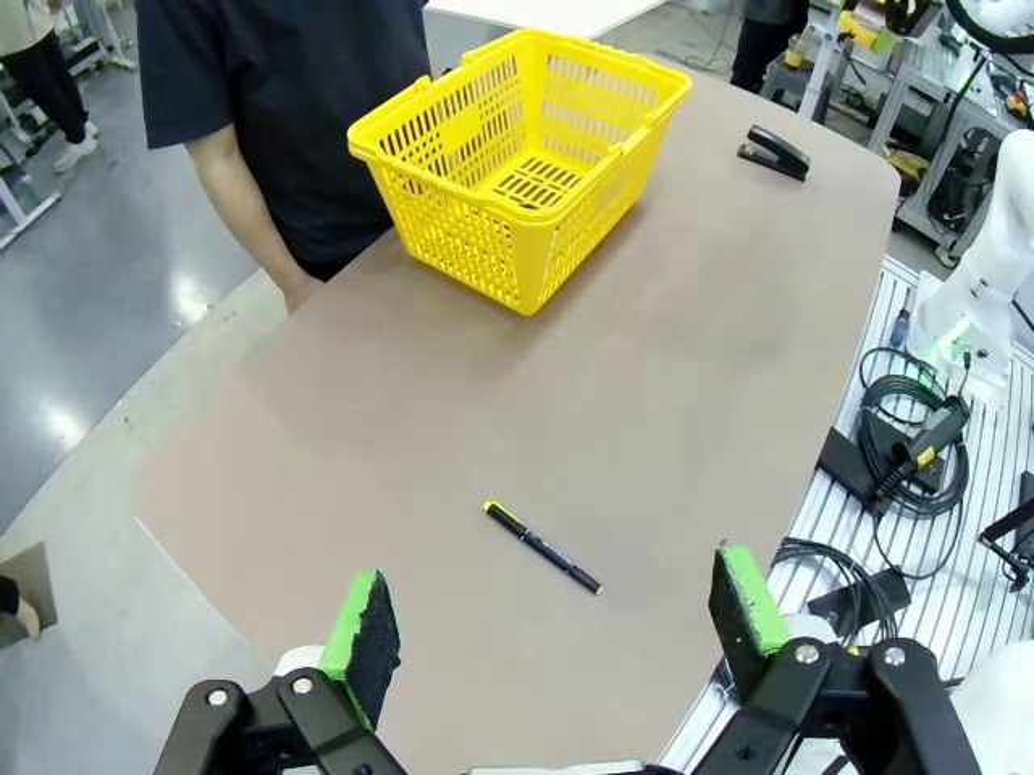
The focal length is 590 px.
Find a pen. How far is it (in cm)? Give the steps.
Pixel: (542, 548)
Endpoints: (487, 504), (597, 591)
Size in the image = √((597 - 487)² + (591 - 504)²) = 140 px
Physical size ≈ 13.0 cm
Depth = focal length · physical size / size in the image = 590 · 13.0 / 140 = 54.8 cm
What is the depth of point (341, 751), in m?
0.076
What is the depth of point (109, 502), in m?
1.431
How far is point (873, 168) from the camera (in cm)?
86.4
